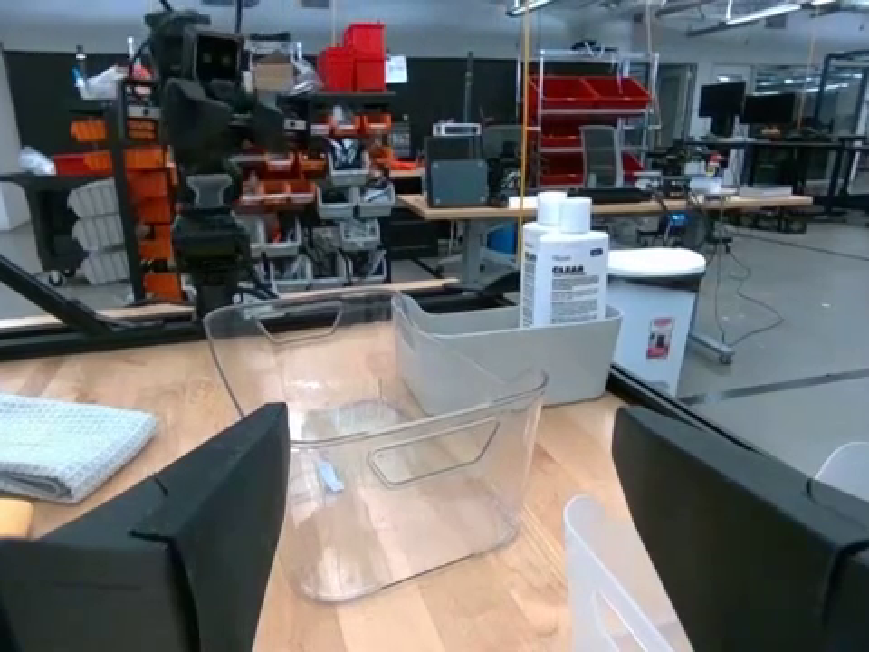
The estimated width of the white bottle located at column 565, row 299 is 7 centimeters.
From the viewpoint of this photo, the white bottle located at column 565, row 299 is 53 centimeters away.
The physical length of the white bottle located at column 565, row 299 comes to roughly 11 centimeters.
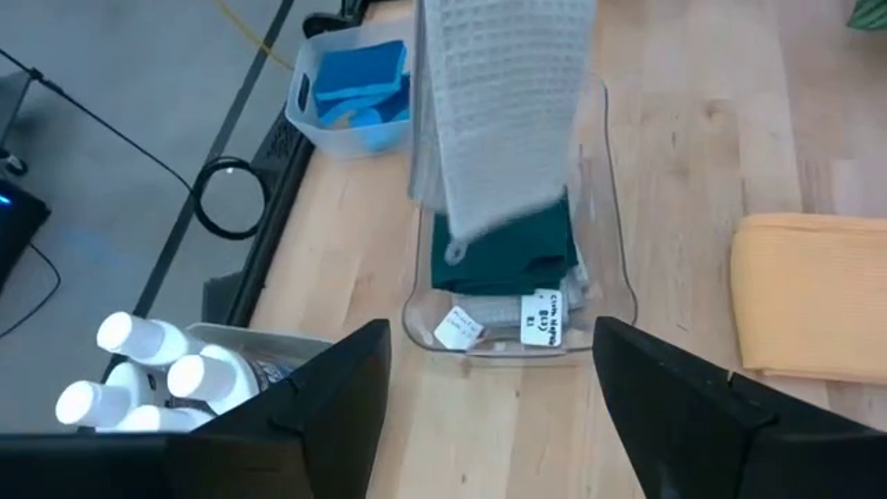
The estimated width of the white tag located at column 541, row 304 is 3 centimeters.
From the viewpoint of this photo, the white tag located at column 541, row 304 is 40 centimeters away.
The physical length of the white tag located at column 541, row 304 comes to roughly 5 centimeters.
